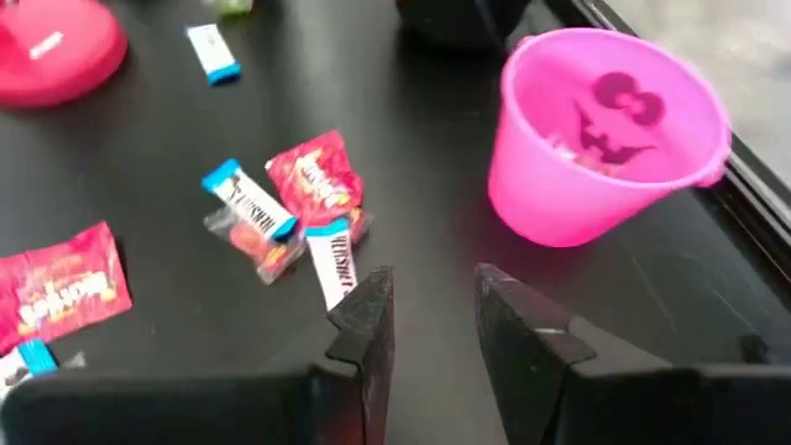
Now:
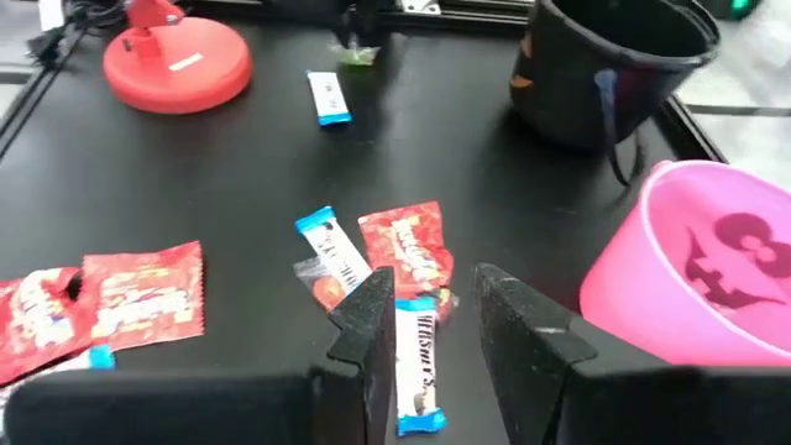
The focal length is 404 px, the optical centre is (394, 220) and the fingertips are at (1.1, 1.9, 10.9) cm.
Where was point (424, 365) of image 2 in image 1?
[344, 279]
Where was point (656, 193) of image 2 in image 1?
[525, 73]
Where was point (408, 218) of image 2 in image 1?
[312, 151]
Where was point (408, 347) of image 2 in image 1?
[325, 267]
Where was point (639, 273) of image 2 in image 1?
[529, 164]
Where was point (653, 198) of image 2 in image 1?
[521, 79]
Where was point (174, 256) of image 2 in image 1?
[84, 241]
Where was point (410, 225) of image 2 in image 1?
[315, 158]
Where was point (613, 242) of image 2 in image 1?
[499, 139]
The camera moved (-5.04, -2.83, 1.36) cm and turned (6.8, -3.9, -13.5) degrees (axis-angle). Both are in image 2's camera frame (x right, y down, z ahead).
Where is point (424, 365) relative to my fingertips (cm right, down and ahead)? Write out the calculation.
In image 1: (344, 279)
Lens distortion: small
Corrected for the turn = (344, 279) rotated by (-6.8, 3.9, 13.5) degrees = (352, 318)
Disparity in x = 352 - 424 = -72 px
Pixels from centre = 352 - 394 = -42 px
Depth = (focal length × move right - pixels from centre × move ahead) / disparity = (404 × (-5.04) - (-42) × 1.36) / (-72) = (-2036.16 - (-57.12)) / (-72) = -1979.04 / (-72) = 27.5 cm
Right of the camera = (x - centre x) × depth / focal length = (424 - 394) × 27.5 / 404 = 2.0 cm
Down from the camera = (y - centre y) × depth / focal length = (365 - 220) × 27.5 / 404 = 9.9 cm
From the fingertips = (right, down, depth) - fingertips = (2.0, 9.9, 27.5) - (1.1, 1.9, 10.9) = (0.9, 8.0, 16.6) cm
Between the fingers? no
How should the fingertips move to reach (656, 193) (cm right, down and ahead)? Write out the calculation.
In image 1: (525, 73)
Lens distortion: small
Corrected for the turn = (525, 73) rotated by (-6.8, 3.9, 13.5) degrees = (577, 159)
Disparity in x = 577 - 656 = -79 px
Pixels from centre = 577 - 394 = 183 px
Depth = (focal length × move right - pixels from centre × move ahead) / disparity = (404 × (-5.04) - 183 × 1.36) / (-79) = (-2036.16 - 248.88) / (-79) = -2285.04 / (-79) = 28.9 cm
Right of the camera ≈ 19.0 cm
Down from the camera ≈ -2.0 cm
From the fingertips = (right, down, depth) - fingertips = (19.0, -2.0, 28.9) - (1.1, 1.9, 10.9) = (17.9, -3.9, 18.0) cm
Between the fingers? no
